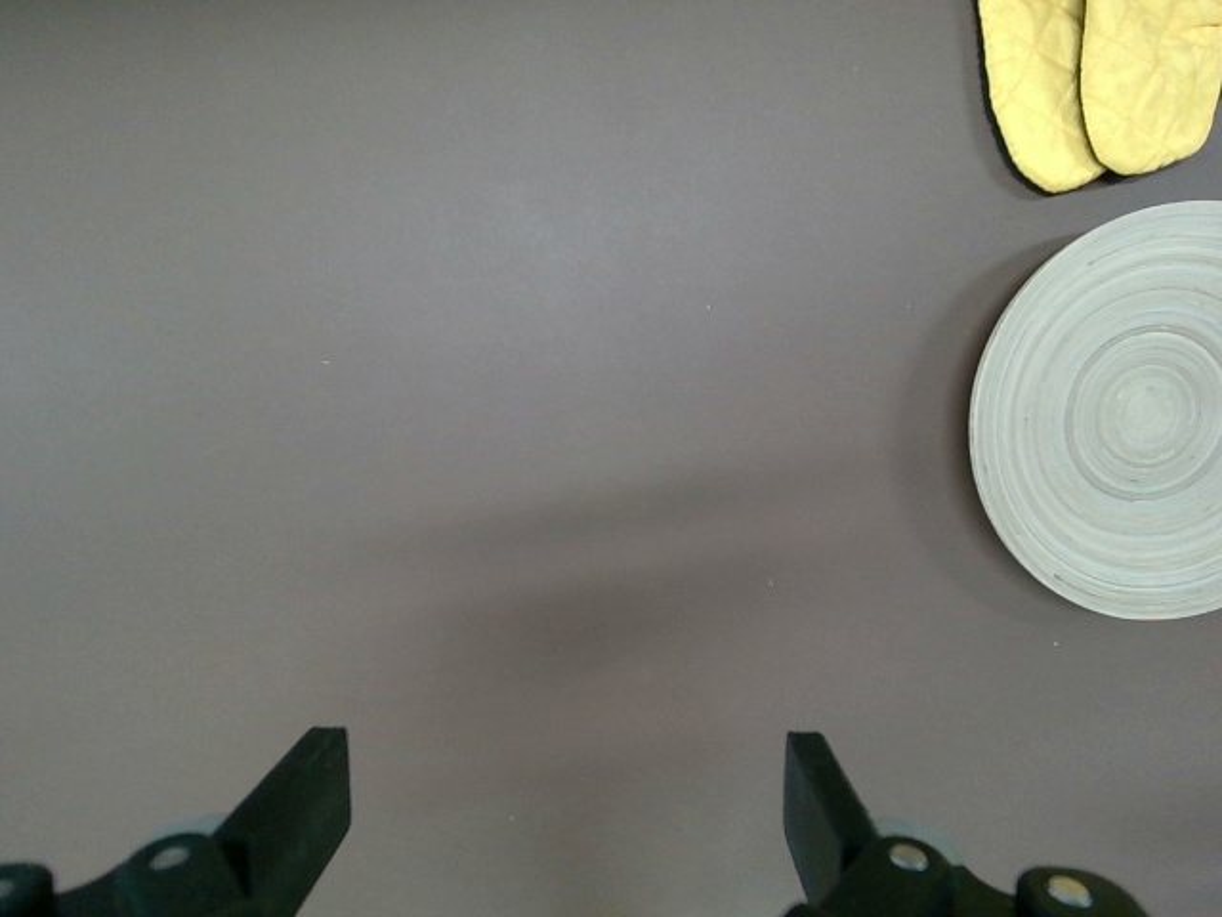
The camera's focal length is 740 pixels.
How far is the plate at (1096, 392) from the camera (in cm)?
54.3
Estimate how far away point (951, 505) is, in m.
0.56
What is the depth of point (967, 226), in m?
0.53
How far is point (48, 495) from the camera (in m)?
0.54
